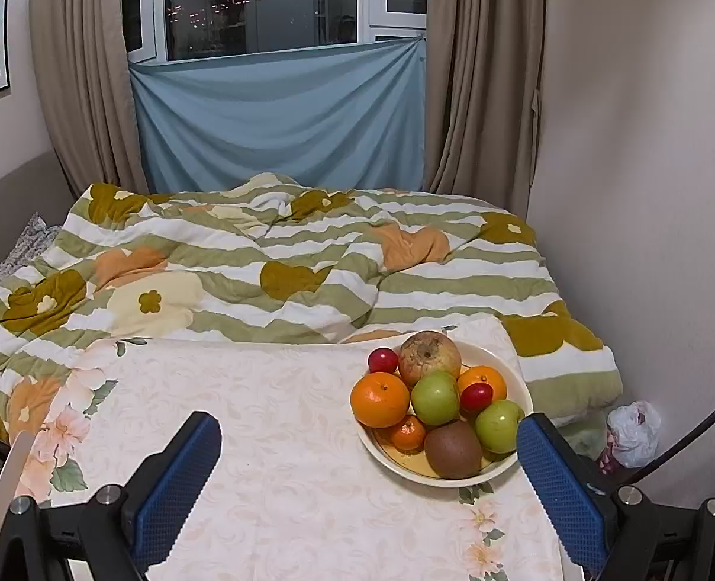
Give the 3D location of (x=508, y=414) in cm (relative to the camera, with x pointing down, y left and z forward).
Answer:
(11.6, -14.4, 31.1)

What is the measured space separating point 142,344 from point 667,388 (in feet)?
3.369

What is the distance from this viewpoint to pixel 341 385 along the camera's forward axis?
16.85 inches

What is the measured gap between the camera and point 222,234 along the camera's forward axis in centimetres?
102.0

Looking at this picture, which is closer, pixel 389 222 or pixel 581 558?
pixel 581 558

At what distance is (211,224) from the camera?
1032mm

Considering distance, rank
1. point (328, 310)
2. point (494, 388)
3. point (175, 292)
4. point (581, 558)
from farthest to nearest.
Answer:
1. point (175, 292)
2. point (328, 310)
3. point (494, 388)
4. point (581, 558)

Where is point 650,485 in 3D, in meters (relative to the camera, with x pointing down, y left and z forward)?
(0.436, -0.682, 0.542)

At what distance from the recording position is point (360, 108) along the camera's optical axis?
4.637 feet

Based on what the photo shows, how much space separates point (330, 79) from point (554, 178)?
963 millimetres

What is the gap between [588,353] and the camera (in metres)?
0.558

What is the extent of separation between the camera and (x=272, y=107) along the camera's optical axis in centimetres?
140.1

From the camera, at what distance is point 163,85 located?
50.34 inches

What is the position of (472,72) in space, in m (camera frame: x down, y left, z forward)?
(-0.817, -0.418, 1.129)

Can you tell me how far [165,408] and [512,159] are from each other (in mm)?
1465

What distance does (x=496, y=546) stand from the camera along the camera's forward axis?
260 millimetres

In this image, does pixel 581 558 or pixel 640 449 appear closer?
pixel 581 558

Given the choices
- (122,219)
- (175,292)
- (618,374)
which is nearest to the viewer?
(618,374)

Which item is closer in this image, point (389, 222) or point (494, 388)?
point (494, 388)

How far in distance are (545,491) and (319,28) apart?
1631 mm

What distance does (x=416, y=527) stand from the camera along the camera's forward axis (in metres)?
0.286

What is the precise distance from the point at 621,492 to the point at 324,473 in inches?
12.76

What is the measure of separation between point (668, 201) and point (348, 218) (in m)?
0.918
